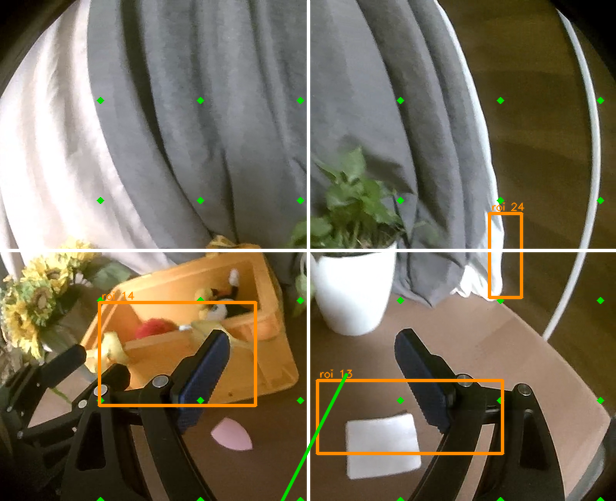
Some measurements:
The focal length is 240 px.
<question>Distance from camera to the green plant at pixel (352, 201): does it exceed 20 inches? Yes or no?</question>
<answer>No.</answer>
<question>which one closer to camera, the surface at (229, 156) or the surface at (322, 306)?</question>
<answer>The surface at (229, 156).</answer>
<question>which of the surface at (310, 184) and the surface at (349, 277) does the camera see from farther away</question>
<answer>The surface at (310, 184).</answer>
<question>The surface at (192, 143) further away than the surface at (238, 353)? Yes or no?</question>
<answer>Yes.</answer>
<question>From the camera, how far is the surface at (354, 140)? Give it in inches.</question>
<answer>Approximately 12.7 inches.</answer>
